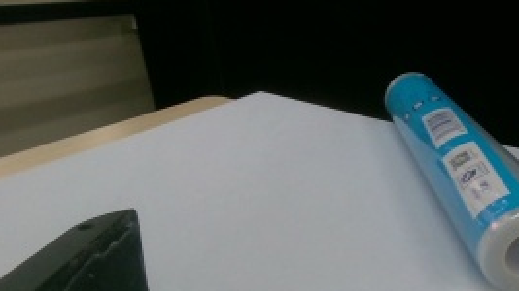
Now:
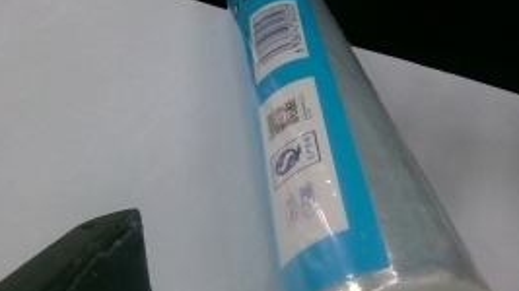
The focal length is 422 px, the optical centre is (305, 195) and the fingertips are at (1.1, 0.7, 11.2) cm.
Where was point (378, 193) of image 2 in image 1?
out of view
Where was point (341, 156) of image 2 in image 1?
[499, 169]
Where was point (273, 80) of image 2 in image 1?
[447, 145]
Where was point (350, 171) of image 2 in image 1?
[505, 174]
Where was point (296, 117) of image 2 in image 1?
[469, 158]
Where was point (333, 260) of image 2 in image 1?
[503, 206]
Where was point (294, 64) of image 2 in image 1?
[460, 137]
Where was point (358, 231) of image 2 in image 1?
[514, 193]
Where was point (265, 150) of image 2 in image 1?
[451, 175]
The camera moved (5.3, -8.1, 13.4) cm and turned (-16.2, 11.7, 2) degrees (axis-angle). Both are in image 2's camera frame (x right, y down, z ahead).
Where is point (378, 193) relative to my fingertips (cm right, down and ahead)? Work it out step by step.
Match in image 1: out of view, so can't triangulate
Depth: about 11.5 cm
Right of the camera = (x - centre x) * depth / focal length = (378 - 305) * 11.5 / 422 = 2.0 cm
Down from the camera = (y - centre y) * depth / focal length = (193 - 195) * 11.5 / 422 = -0.1 cm
From the fingertips = (right, down, depth) - fingertips = (2.0, -0.1, 11.5) - (1.1, 0.7, 11.2) = (0.9, -0.8, 0.3) cm
Is that point where the fingertips would close? yes
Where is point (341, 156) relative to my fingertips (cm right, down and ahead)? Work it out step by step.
Match in image 1: (499, 169)
Lens distortion: small
Without the rotation = (499, 169) rotated by (16.2, -11.7, -2) degrees = (407, 44)
Parallax in y = 44 - 156 = -112 px
Pixels from centre = 44 - 195 = -151 px
Depth = (focal length * move down - pixels from centre * move ahead) / parallax = (422 * (-8.1) - (-151) * 13.4) / (-112) = (-3418.2 - (-2023.4)) / (-112) = -1394.8 / (-112) = 12.5 cm
Right of the camera = (x - centre x) * depth / focal length = (341 - 305) * 12.5 / 422 = 1.1 cm
Down from the camera = (y - centre y) * depth / focal length = (156 - 195) * 12.5 / 422 = -1.2 cm
From the fingertips = (right, down, depth) - fingertips = (1.1, -1.2, 12.5) - (1.1, 0.7, 11.2) = (0.0, -1.9, 1.3) cm
Is that point where the fingertips would close? no
